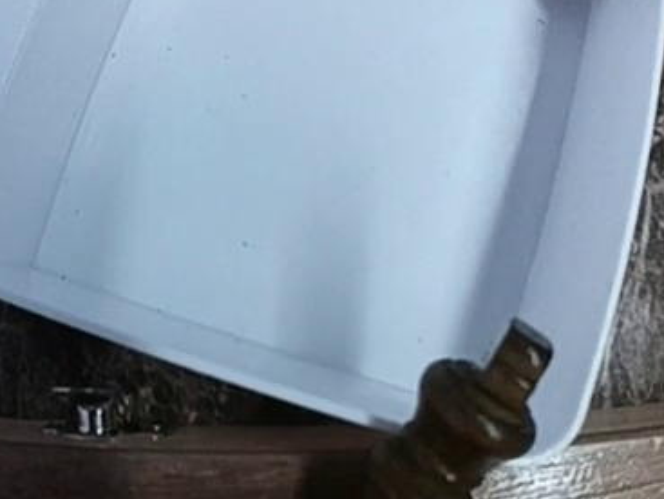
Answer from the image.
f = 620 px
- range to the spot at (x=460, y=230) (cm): 12.2
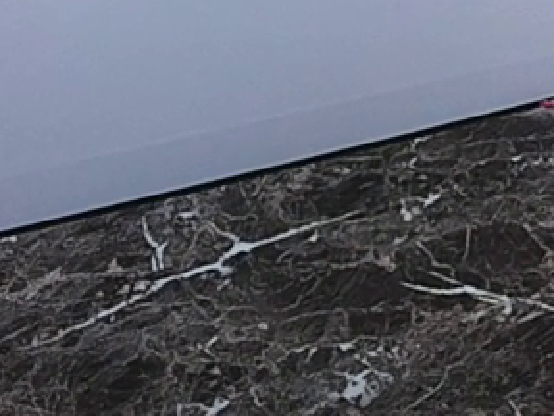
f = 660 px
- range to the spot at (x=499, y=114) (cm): 62.4
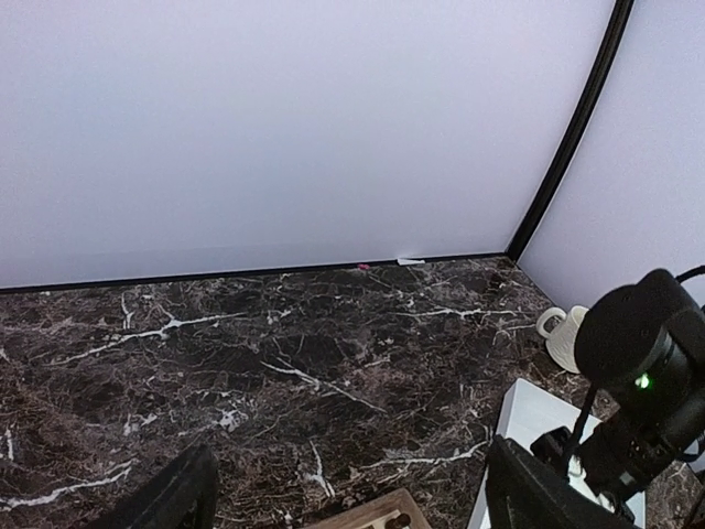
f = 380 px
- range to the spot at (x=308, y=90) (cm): 47.7
